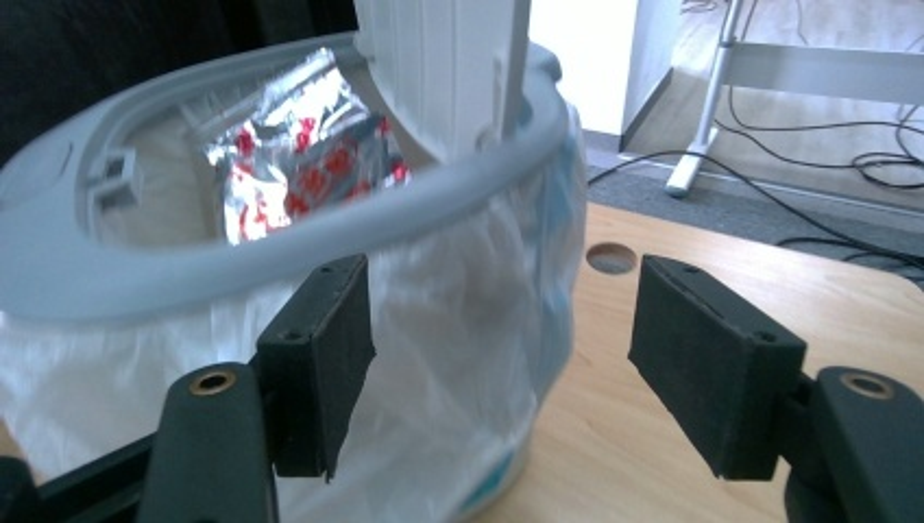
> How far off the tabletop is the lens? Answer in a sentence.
The lens's height over the tabletop is 32 centimetres.
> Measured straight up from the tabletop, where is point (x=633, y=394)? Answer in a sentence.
Measured up from the tabletop, point (x=633, y=394) is at 0 centimetres.
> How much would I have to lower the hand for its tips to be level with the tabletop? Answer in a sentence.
The fingertips are 24 centimetres off the tabletop.
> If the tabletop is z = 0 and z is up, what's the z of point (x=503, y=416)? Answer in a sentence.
Point (x=503, y=416) is 15 centimetres above the tabletop.
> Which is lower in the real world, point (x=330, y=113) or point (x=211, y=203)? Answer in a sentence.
Of point (x=330, y=113) and point (x=211, y=203), point (x=211, y=203) is lower.
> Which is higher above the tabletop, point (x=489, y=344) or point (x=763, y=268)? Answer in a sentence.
The one that's higher is point (x=489, y=344).
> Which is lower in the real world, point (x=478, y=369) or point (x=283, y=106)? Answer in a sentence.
Of point (x=478, y=369) and point (x=283, y=106), point (x=478, y=369) is lower.
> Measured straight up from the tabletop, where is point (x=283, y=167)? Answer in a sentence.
Measured up from the tabletop, point (x=283, y=167) is at 21 centimetres.
